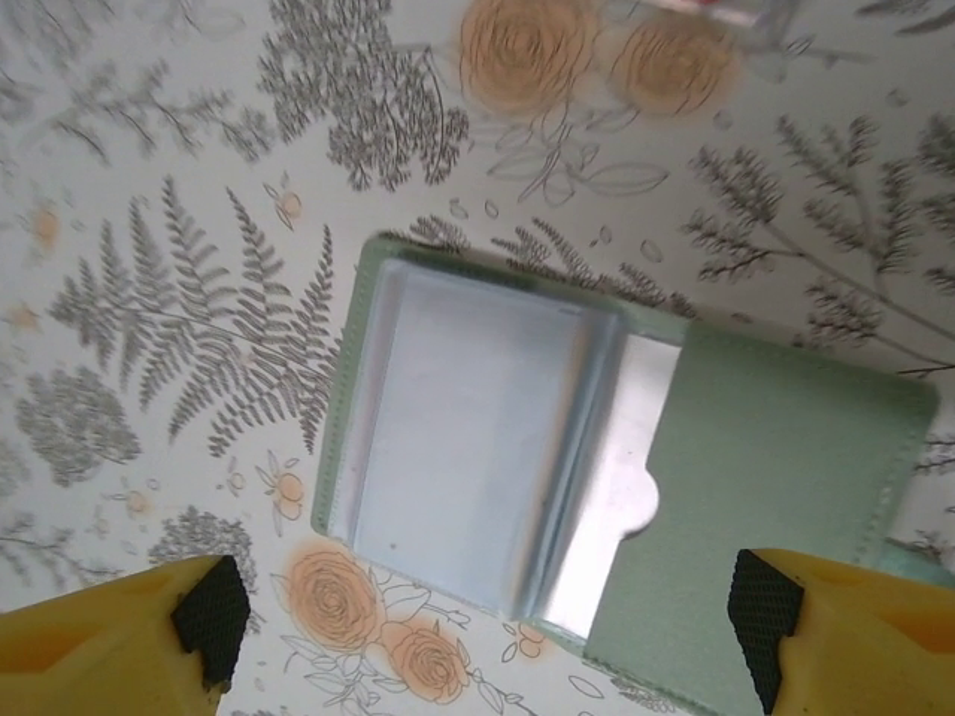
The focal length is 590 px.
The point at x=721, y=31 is 0 cm above the work surface.
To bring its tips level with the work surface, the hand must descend 8 cm.
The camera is 17 cm above the work surface.
